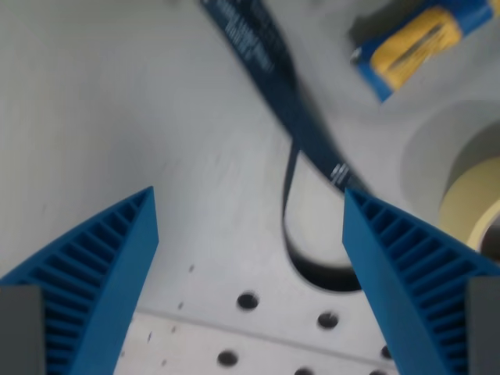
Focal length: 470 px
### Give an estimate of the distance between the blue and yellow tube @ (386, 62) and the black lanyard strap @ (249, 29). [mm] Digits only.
85

